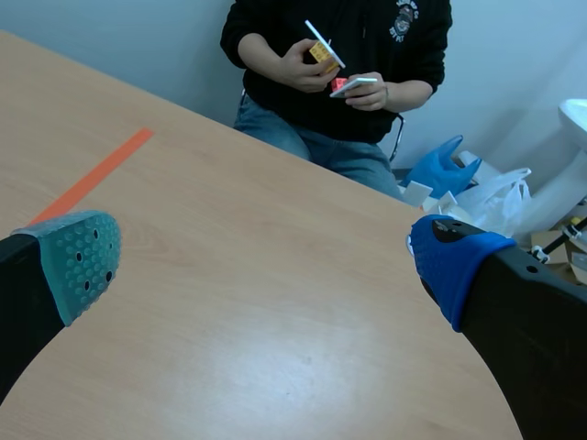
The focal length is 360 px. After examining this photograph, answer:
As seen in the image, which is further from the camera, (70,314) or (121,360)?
(121,360)

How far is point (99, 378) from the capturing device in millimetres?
305

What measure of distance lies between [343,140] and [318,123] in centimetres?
8.2

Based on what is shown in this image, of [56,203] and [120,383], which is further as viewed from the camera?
[56,203]

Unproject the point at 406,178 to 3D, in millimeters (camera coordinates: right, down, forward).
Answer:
(562, -208, 1876)

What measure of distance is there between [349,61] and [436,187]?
111.8cm

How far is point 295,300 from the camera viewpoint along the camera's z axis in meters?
0.423

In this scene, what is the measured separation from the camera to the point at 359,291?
462 mm

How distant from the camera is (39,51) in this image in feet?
1.947

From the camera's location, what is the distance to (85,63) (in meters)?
0.949

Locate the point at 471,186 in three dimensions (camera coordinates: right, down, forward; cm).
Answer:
(89.6, -16.4, 185.4)

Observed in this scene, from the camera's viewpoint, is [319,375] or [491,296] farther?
[319,375]

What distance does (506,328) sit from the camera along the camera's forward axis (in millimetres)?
81

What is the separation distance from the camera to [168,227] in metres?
0.433

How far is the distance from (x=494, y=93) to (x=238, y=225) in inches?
74.23

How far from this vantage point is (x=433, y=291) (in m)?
0.109

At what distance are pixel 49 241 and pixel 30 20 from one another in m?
1.088

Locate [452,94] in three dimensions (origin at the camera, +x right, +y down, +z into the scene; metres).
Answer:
(0.767, -0.617, 1.782)

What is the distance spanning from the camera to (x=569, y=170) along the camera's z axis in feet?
5.969

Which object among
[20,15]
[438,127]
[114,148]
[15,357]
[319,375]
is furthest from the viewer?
[438,127]

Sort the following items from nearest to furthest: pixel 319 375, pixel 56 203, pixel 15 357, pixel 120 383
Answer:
pixel 15 357 < pixel 120 383 < pixel 319 375 < pixel 56 203

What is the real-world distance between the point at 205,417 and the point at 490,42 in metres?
1.873

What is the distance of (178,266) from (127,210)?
0.329ft
